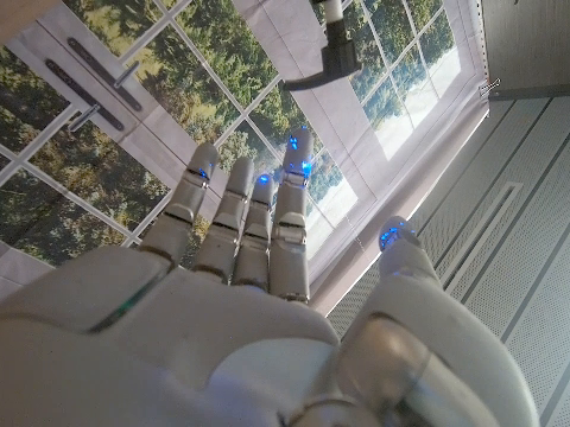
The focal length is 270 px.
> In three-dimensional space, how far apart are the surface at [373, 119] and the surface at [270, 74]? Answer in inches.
12.5
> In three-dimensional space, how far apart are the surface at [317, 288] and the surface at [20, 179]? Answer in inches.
27.0
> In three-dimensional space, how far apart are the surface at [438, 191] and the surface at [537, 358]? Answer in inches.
38.6
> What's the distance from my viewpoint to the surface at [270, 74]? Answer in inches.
22.8
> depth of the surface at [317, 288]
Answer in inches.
31.6
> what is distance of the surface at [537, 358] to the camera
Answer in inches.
36.7
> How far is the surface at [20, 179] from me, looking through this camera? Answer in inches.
17.2
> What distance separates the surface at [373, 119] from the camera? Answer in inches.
28.9
